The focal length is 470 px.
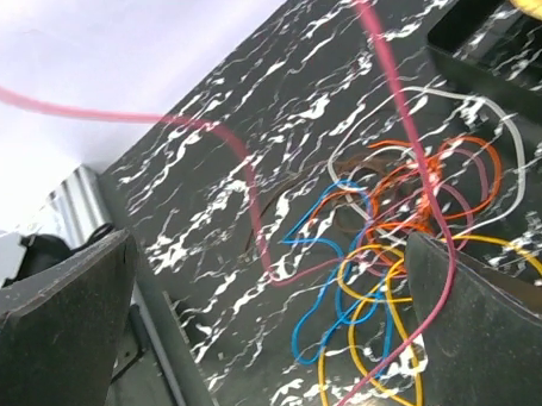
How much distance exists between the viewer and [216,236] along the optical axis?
568mm

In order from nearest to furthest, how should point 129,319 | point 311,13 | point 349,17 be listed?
point 129,319 < point 349,17 < point 311,13

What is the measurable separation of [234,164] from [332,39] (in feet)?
0.727

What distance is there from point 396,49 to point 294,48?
6.35 inches

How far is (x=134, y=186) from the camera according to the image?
0.705 metres

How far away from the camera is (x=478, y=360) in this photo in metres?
0.098

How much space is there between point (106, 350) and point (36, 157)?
2.421 feet

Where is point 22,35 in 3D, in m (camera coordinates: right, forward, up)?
(-0.354, 0.649, 0.239)

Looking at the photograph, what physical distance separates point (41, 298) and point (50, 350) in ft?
0.036

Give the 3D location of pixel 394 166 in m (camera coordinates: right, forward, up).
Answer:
(0.129, 0.485, 0.039)

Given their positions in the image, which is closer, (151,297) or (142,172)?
(151,297)

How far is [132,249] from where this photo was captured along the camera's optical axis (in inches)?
5.86

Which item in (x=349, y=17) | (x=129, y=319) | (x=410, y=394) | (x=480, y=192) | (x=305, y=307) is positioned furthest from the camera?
(x=349, y=17)

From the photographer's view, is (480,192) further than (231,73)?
No

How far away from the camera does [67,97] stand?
2.405ft

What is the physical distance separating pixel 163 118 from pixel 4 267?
36.5 cm

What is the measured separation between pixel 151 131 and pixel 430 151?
457mm

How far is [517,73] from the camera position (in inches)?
18.24

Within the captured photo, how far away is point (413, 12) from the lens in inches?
22.79

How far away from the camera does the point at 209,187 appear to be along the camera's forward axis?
24.29 inches

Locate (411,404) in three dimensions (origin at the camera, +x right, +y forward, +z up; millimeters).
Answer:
(111, 372, -159)

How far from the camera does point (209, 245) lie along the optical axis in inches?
22.30

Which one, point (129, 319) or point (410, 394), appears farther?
point (129, 319)
